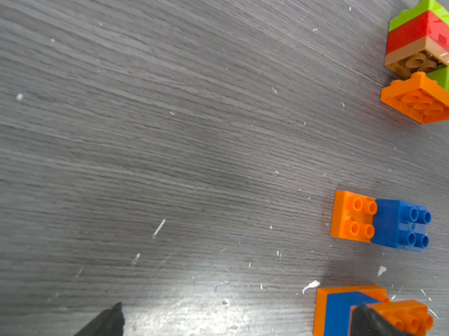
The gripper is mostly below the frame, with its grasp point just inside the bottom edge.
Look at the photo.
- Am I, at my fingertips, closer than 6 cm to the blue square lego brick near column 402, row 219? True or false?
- False.
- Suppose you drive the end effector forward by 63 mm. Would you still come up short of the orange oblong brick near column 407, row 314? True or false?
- False.
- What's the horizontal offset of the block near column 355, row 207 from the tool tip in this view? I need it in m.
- Something like 0.087 m to the right.
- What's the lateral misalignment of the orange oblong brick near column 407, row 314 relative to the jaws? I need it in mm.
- Roughly 108 mm to the right for the orange oblong brick near column 407, row 314.
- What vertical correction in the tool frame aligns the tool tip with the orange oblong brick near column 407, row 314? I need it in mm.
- The up/down offset of the orange oblong brick near column 407, row 314 from the tool axis, in the gripper frame, is 49 mm down.
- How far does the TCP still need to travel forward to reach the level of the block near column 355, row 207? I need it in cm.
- Approximately 8.9 cm.
